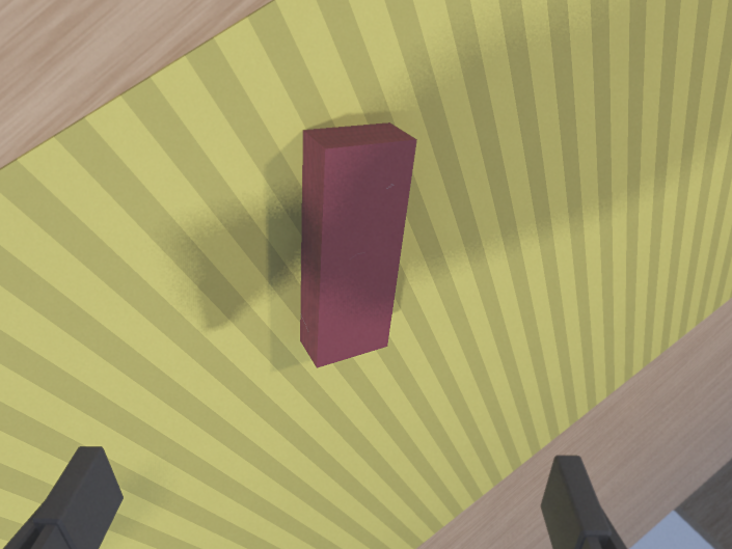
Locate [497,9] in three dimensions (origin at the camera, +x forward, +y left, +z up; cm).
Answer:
(13.8, -3.6, 7.3)

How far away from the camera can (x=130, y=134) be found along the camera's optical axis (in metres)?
0.11

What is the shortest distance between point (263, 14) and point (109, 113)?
0.129 ft

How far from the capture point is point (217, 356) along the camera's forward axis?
157mm

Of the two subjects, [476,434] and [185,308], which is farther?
[476,434]

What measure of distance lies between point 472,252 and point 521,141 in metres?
0.04

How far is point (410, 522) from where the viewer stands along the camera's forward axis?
0.29m

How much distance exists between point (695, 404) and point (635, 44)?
39.7 cm

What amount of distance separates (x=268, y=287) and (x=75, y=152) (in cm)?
6.2

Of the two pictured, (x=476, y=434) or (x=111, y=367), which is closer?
(x=111, y=367)

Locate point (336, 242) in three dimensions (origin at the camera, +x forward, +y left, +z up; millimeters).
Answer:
(137, 8, 9)

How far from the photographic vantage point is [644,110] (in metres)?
0.19

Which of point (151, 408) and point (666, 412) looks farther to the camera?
point (666, 412)

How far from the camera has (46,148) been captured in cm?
10.5

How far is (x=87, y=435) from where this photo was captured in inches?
5.88

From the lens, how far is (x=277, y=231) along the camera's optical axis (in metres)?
0.14

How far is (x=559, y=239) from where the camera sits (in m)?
0.21
